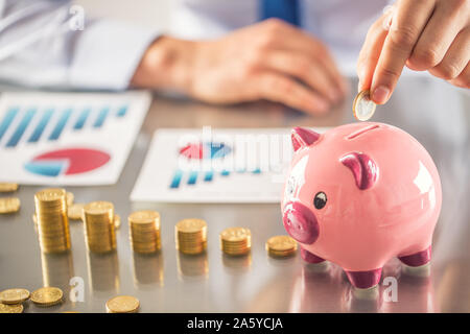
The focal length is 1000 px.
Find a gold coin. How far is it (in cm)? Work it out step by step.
Location: (122, 305)
Opposite edges: (107, 306), (139, 303)
Span in the image = sqrt((139 - 107)^2 + (306 - 303)^2) = 32 px
True span: about 2.2 cm
Depth = focal length * true span / span in the image = 1000 * 2.2 / 32 = 68.8 cm
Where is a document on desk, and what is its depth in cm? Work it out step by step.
Location: (214, 165)
Opposite edges: (139, 175), (325, 129)
Span in the image = sqrt((325 - 139)^2 + (175 - 129)^2) = 192 px
True span: about 17.0 cm
Depth = focal length * true span / span in the image = 1000 * 17.0 / 192 = 88.5 cm
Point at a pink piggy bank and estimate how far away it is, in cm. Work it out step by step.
Location: (360, 199)
Opposite edges: (291, 139), (429, 243)
Span in the image = sqrt((429 - 291)^2 + (243 - 139)^2) = 173 px
True span: about 11.8 cm
Depth = focal length * true span / span in the image = 1000 * 11.8 / 173 = 68.2 cm
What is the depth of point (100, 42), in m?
1.11
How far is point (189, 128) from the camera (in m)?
0.97
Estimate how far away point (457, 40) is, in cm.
73.8
